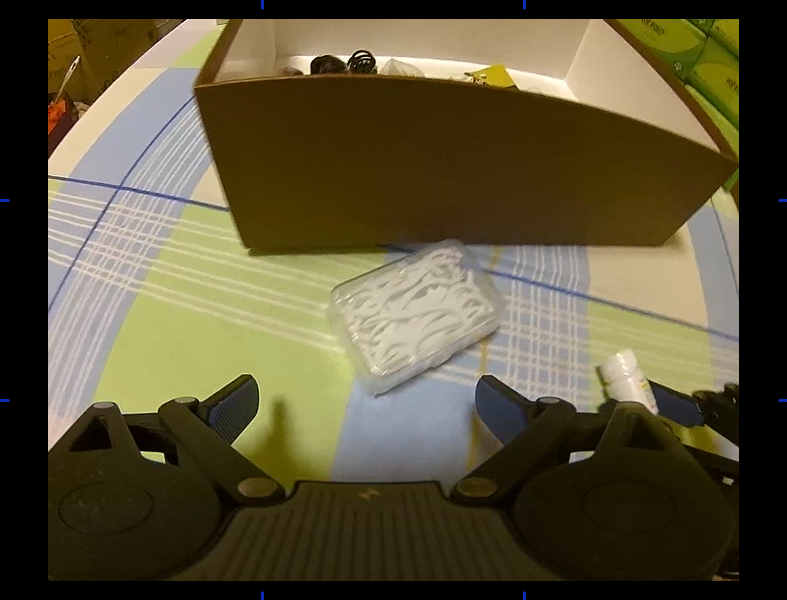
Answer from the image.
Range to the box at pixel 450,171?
17.2 centimetres
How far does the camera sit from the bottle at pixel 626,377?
18.9 centimetres
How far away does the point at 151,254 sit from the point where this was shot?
20.7 centimetres
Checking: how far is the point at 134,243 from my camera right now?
20.8 centimetres
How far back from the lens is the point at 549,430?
8.3 centimetres
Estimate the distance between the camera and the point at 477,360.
20.8 centimetres
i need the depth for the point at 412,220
20.6 centimetres
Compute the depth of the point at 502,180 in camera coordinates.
18.1 centimetres
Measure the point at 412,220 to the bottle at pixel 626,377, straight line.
15.9 centimetres
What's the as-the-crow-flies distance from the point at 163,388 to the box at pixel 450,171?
19.0 centimetres
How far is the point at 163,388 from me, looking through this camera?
17.3 centimetres
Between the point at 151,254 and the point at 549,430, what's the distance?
24.0 centimetres
